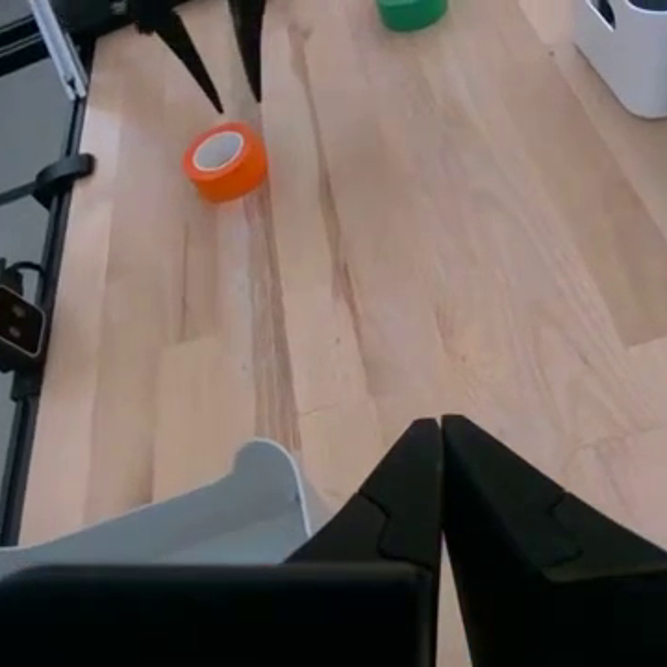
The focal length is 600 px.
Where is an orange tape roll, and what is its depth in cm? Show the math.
Location: (225, 163)
Edge pixels: (191, 180), (261, 145)
Apparent span = sqrt((261 - 191)^2 + (180 - 145)^2) = 78 px
Actual span ≈ 5.9 cm
Distance from the camera = focal length * actual span / apparent span = 600 * 5.9 / 78 = 45.4 cm
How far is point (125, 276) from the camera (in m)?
0.458
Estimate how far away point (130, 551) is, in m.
0.312
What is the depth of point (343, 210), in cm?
43.1
